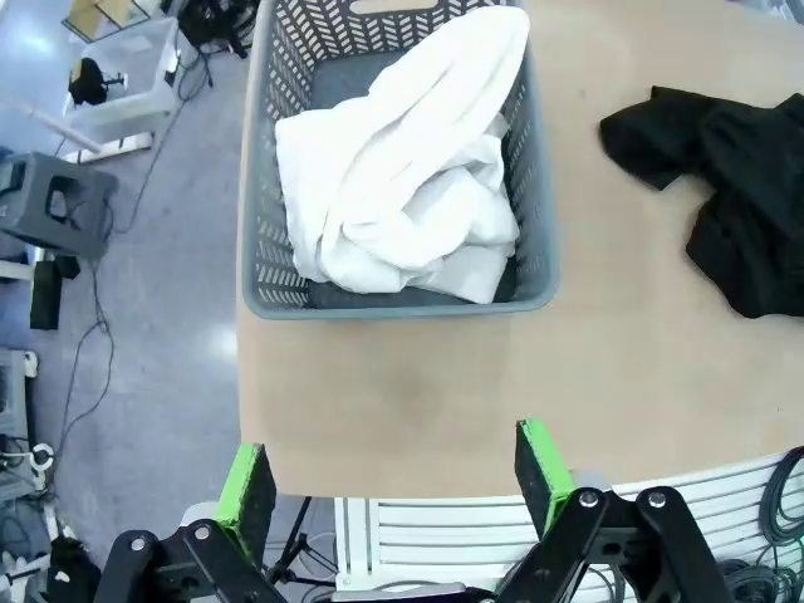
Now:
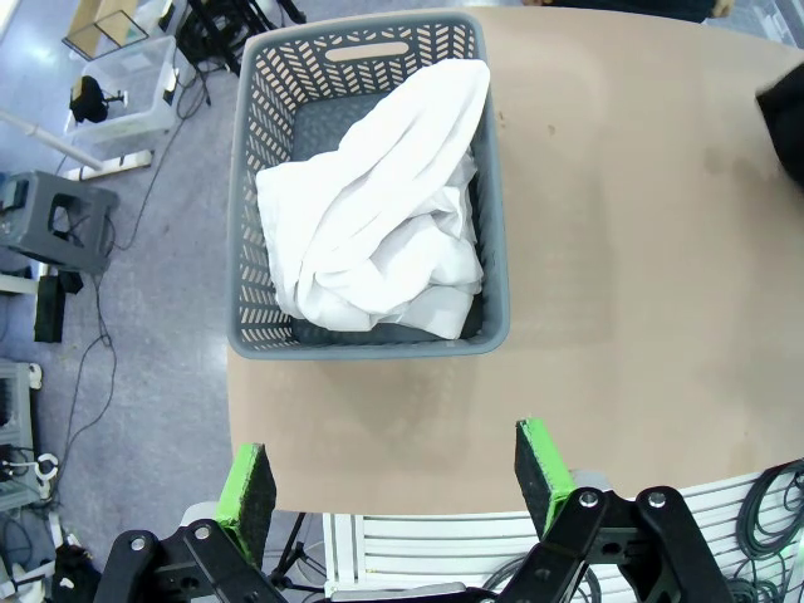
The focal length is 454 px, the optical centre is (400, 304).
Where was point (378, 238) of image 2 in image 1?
[412, 187]
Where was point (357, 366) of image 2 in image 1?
[379, 335]
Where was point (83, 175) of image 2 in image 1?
[81, 158]
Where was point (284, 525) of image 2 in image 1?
[287, 517]
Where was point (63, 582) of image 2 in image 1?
[58, 575]
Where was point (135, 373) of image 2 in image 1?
[133, 360]
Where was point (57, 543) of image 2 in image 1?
[52, 535]
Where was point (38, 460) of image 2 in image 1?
[33, 450]
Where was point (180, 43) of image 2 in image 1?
[182, 24]
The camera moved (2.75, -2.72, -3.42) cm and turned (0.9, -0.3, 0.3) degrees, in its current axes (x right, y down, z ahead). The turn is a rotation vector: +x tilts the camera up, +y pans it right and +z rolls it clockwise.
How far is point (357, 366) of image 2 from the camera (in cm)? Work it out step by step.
In image 1: (379, 335)
Lens distortion: small
Corrected for the turn = (379, 335) rotated by (-0.9, 0.3, -0.3) degrees = (382, 342)
Shift in x = 382 − 357 = 25 px
Pixels from centre = 382 − 400 = -18 px
Depth = (focal length × move right − pixels from centre × move ahead) ÷ shift = (454 × 2.75 − (-18) × (-3.42)) ÷ 25 = (1248.5 − 61.56) ÷ 25 = 1186.94 ÷ 25 = 47.5 cm
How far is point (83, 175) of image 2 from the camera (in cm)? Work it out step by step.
In image 1: (81, 158)
Lens distortion: too large to triangulate
Depth by eye ≈ 153.9 cm
